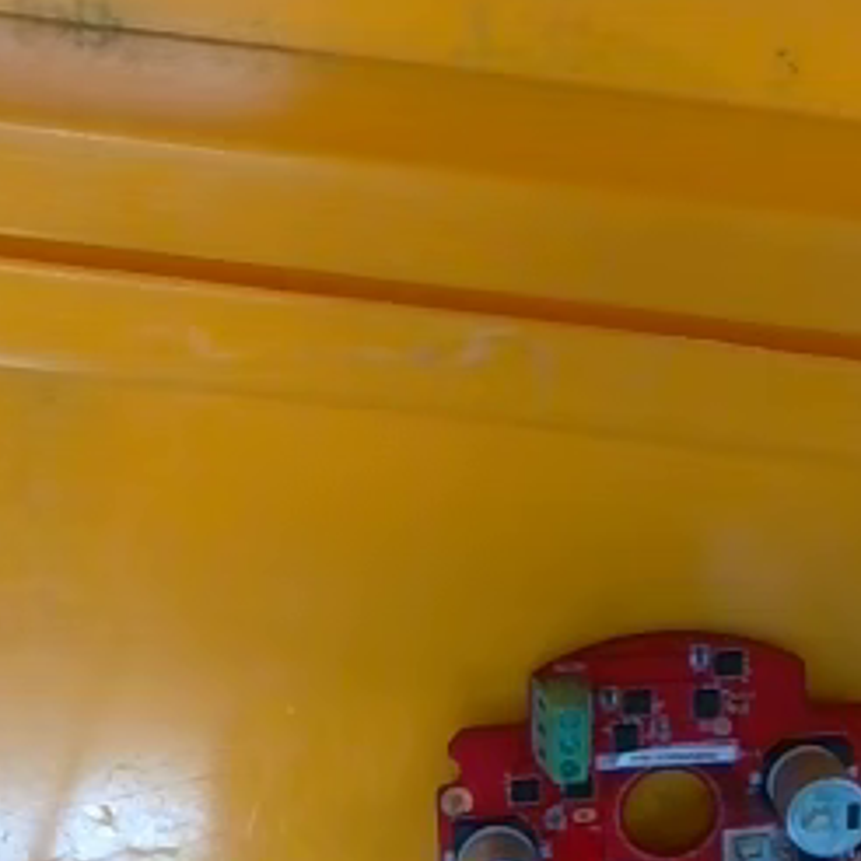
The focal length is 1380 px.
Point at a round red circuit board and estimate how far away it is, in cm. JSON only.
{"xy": [638, 834], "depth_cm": 27.7}
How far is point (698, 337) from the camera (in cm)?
18.2
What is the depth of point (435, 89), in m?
0.22
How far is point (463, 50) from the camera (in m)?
0.23
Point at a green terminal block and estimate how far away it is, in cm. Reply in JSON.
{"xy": [561, 715], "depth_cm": 26.2}
